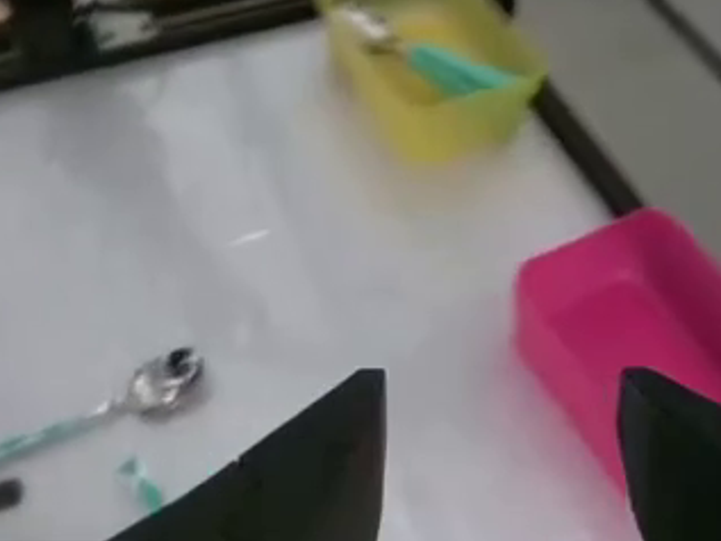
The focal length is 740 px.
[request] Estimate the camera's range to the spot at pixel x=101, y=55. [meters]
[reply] That's 0.66 m.
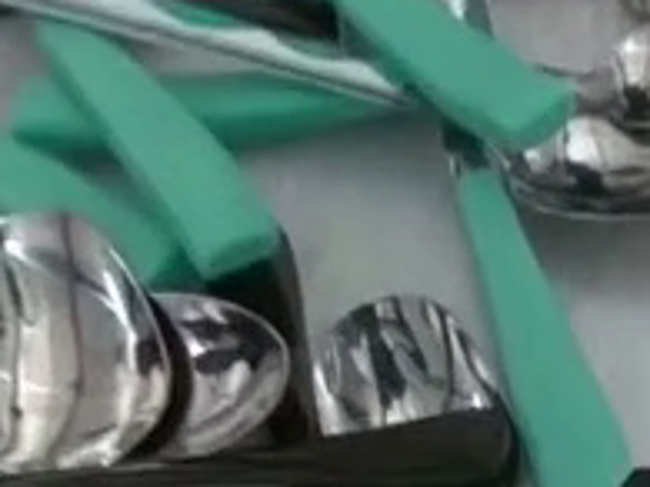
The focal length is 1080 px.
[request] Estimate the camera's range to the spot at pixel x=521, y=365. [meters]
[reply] That's 0.21 m.
